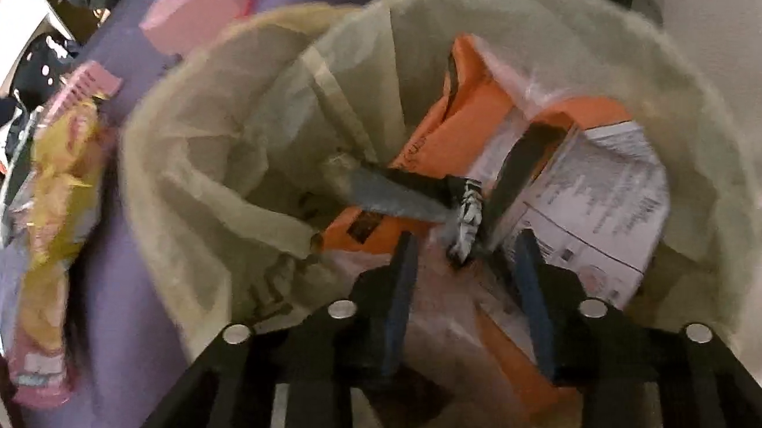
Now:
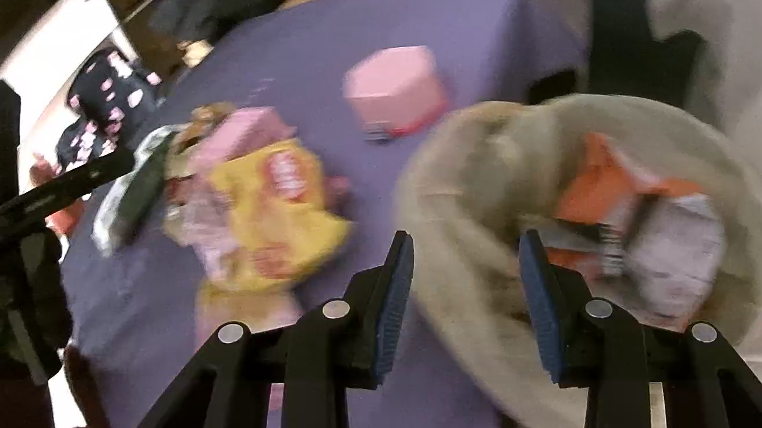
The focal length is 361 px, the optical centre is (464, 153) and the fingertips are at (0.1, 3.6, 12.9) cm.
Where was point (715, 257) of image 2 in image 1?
[653, 226]
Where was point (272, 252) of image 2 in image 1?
[51, 227]
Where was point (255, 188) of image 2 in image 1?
[57, 155]
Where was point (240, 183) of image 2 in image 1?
[48, 151]
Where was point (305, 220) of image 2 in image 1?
[65, 186]
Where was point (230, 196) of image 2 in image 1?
[38, 168]
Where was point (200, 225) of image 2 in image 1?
[23, 203]
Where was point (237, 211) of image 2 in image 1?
[39, 184]
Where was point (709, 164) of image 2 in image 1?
[643, 75]
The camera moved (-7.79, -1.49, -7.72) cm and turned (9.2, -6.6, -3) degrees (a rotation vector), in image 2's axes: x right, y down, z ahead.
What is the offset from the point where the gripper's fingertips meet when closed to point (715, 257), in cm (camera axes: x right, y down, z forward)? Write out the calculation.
Match in image 1: (653, 226)
Lens distortion: too large to triangulate
Depth by eye: about 19.2 cm
Right of the camera: about 16.8 cm
Down from the camera: about 7.0 cm
From the fingertips = (right, down, depth) - fingertips = (16.8, 7.0, 19.2) - (0.1, 3.6, 12.9) = (16.7, 3.4, 6.3) cm
Between the fingers? no
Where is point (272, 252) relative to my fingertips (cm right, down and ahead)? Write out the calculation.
Match in image 1: (51, 227)
Lens distortion: too large to triangulate
Depth by eye: about 16.6 cm
Right of the camera: about -10.2 cm
Down from the camera: about 5.2 cm
From the fingertips = (right, down, depth) - fingertips = (-10.2, 5.2, 16.6) - (0.1, 3.6, 12.9) = (-10.3, 1.6, 3.7) cm
Between the fingers? no
